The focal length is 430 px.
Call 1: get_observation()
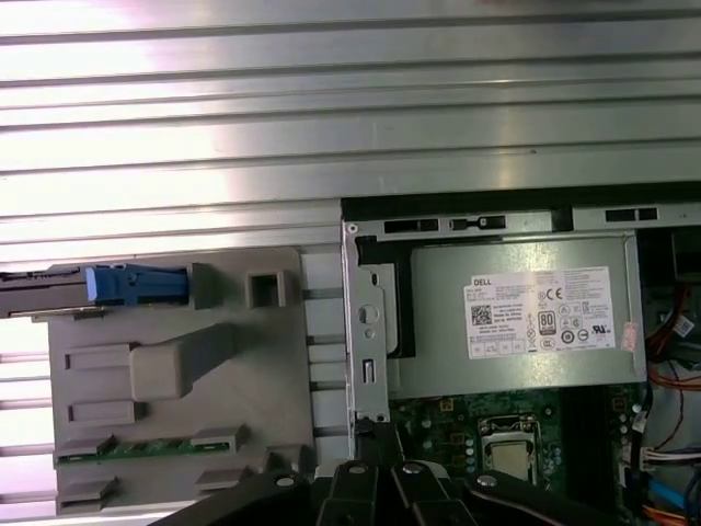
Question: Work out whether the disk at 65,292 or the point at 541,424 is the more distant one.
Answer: point at 541,424

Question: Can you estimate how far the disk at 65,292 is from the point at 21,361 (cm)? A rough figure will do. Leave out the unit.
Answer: 22

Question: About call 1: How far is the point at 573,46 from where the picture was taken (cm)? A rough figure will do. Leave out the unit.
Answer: 39

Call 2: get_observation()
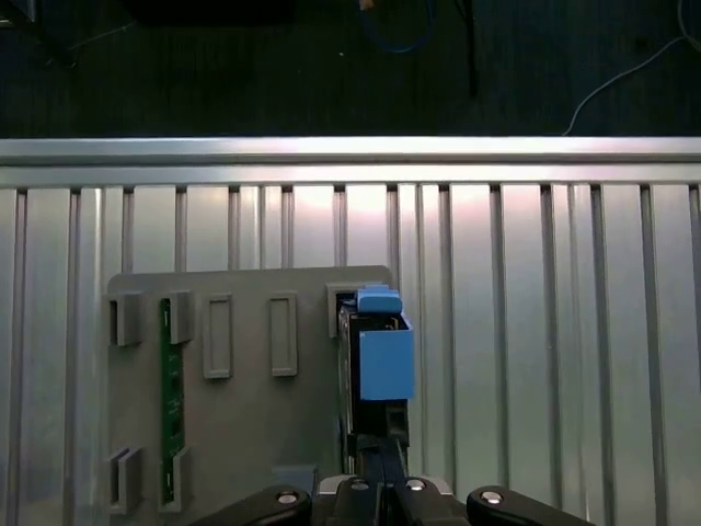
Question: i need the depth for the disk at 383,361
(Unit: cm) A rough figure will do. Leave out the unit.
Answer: 16

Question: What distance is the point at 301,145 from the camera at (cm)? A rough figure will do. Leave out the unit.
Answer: 33

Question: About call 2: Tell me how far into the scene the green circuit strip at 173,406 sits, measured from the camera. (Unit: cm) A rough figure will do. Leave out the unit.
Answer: 29

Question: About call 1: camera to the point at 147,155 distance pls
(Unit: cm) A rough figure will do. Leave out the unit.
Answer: 38

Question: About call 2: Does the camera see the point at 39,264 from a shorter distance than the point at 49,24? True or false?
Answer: true

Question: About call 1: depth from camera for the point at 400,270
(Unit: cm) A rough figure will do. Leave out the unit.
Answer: 21

